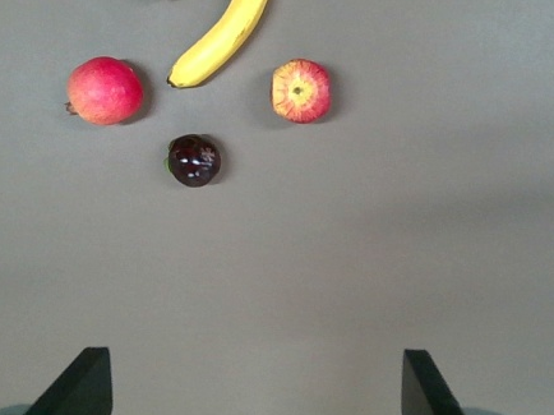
Aligning with the plain red round fruit at (x=106, y=93). Lateral correction? Vertical correction? [inches] Reply in plain English. Needs 7.3 in to the left and 5.2 in up to point at the plain red round fruit at (x=106, y=93).
pointing line of jaws within 2 in of the dark round fruit at (x=194, y=160)
Answer yes or no. No.
So is the banana at (x=202, y=60) left of the fingers, or right of them? Reply in plain English. Left, as far as I can tell.
How far forward of the tool tip is the plain red round fruit at (x=106, y=93), along the tool axis? [inches] Reply in plain English. Something like 15.0 in.
Distance from the jaw tips to the banana at (x=202, y=60) along the approach axis? [inches] Reply in plain English. Close to 15.9 in.
